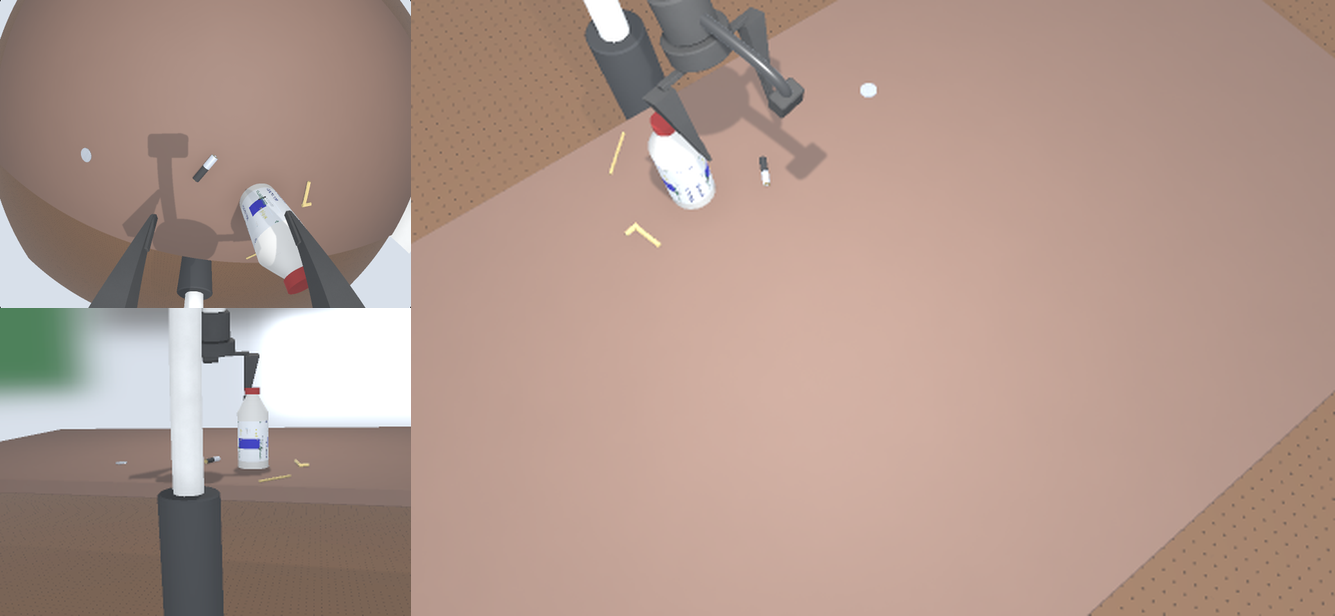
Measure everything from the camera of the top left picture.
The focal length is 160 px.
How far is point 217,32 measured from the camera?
17.9 cm

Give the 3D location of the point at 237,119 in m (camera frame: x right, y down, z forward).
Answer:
(0.044, -0.047, 0.209)

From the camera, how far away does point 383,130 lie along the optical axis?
0.675 ft

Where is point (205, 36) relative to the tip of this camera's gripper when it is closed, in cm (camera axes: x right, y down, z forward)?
(-1.5, -21.6, 5.9)

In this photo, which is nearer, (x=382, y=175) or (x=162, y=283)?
(x=382, y=175)

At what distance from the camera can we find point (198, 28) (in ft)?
0.582

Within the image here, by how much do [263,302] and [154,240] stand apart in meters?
2.644

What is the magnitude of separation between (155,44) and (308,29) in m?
0.248

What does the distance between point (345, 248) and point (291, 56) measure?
546 mm

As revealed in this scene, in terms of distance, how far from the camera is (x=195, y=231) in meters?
0.254

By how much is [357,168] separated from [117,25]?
52.6 centimetres

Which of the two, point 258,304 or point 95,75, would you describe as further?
point 258,304

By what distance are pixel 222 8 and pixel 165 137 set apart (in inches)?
8.57

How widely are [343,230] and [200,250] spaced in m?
0.366

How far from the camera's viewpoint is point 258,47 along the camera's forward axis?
0.601 ft

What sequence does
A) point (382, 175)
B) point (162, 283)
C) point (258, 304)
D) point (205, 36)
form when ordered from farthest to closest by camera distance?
1. point (258, 304)
2. point (162, 283)
3. point (382, 175)
4. point (205, 36)

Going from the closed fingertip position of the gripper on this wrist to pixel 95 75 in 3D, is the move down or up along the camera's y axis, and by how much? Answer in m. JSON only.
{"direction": "up", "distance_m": 0.178}

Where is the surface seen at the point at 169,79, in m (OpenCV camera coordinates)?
(-0.048, -0.100, 0.196)

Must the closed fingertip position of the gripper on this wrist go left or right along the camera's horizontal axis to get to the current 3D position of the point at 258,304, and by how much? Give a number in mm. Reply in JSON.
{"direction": "right", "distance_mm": 813}

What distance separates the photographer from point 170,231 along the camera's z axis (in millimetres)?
255

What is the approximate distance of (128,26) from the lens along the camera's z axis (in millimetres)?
172

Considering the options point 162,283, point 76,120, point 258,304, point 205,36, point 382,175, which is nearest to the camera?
point 205,36

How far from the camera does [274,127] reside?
0.694 ft

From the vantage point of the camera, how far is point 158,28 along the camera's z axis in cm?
17.5

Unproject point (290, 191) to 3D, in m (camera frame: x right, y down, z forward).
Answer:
(0.141, 0.063, 0.236)

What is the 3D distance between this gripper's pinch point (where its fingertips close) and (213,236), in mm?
166

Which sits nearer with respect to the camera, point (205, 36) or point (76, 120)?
point (205, 36)
